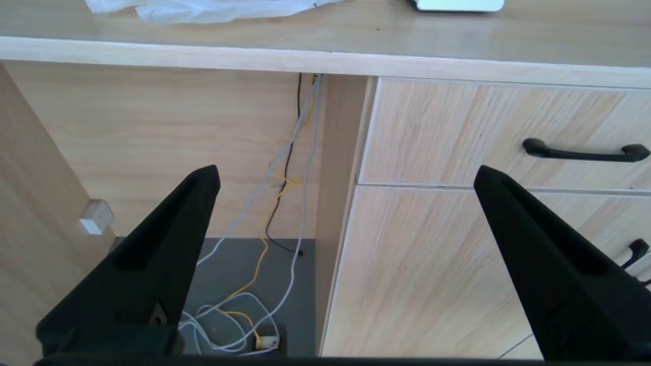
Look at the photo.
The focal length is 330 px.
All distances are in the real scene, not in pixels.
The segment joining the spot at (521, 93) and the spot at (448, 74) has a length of 75mm.
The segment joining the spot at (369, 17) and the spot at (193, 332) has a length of 1023mm.
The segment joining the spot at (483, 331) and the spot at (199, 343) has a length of 785mm.
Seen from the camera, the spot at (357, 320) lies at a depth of 665mm.
